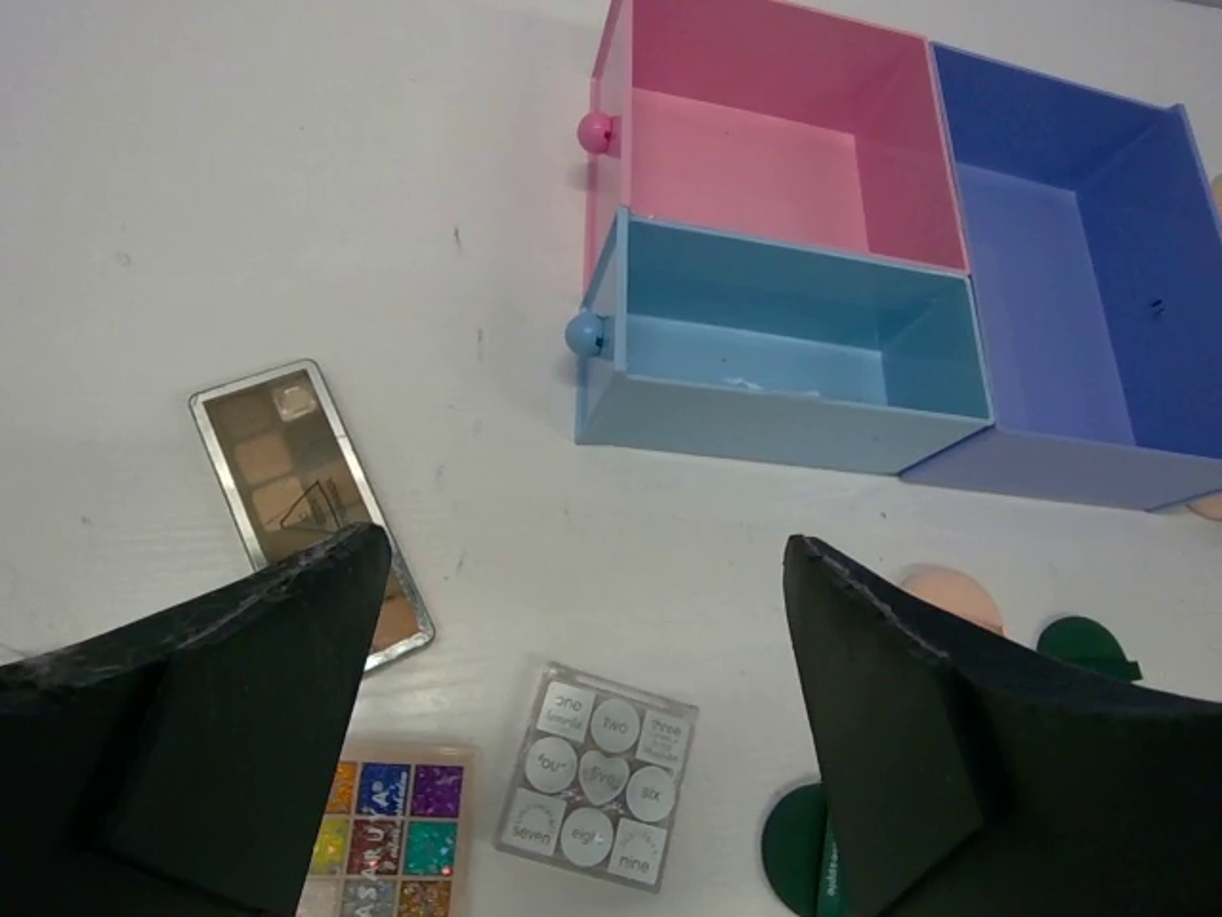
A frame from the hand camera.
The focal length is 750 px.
**With x counting up from the image's left edge, would assigning the little grey grid palette at (x=598, y=774)'s x to the glittery colour palette at (x=382, y=822) by mistake give an x that is too small or too large?**
too large

**If I put my fingers on the left side of the little grey grid palette at (x=598, y=774), from the camera's view, are they between the little grey grid palette at (x=598, y=774) and the nude palette at (x=306, y=501)?**
yes

**Does the right half of the photo contain less or more of the nude palette at (x=306, y=501) than the left half?**
less

